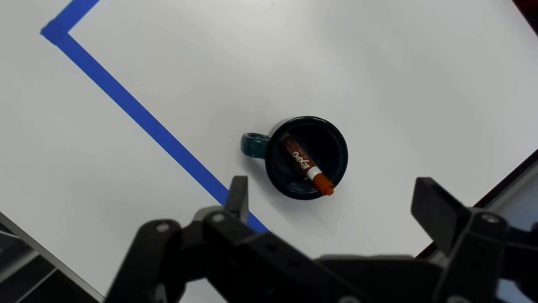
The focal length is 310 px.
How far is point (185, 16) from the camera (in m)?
0.431
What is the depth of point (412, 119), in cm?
47.2
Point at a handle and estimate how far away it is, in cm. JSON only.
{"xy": [254, 141], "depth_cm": 38.3}
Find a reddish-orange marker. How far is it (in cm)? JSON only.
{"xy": [324, 185], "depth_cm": 36.7}
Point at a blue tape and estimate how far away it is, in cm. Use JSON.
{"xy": [59, 26], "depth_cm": 42.5}
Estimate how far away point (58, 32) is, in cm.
42.6
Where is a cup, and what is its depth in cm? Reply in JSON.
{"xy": [318, 137], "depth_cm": 41.1}
